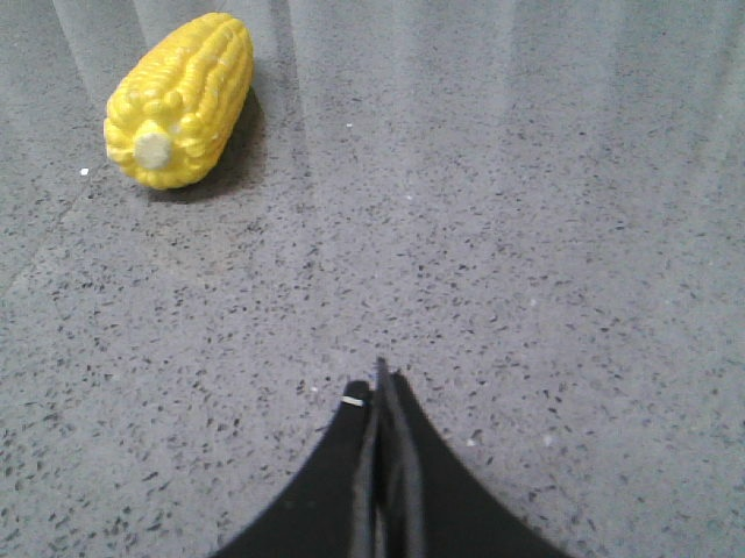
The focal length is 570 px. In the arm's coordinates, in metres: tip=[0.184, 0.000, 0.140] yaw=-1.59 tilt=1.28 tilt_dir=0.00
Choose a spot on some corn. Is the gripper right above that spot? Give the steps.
Corn: pixel (175, 109)
Spot straight below the gripper: (395, 513)
Error right in the picture ≈ -0.079 m
Error up in the picture ≈ 0.147 m
Picture right, in the arm's axes = (cos(yaw), sin(yaw)) = (cos(-1.59), sin(-1.59)) = (-0.019, -1.000)
Picture up, in the arm's axes = (-sin(yaw), cos(yaw)) = (1.000, -0.019)
Move = error right * picture right + error up * picture up = -0.079 * (-0.019, -1.000) + 0.147 * (1.000, -0.019) = (0.149, 0.076) m
Goal = tip + move = (0.184, 0.000) + (0.149, 0.076) = (0.333, 0.076) m
Distance to move = sqrt(0.149^2 + 0.076^2) = 0.167 m
Lined up (within 0.02 m)? 0.167 >= 0.02, so no
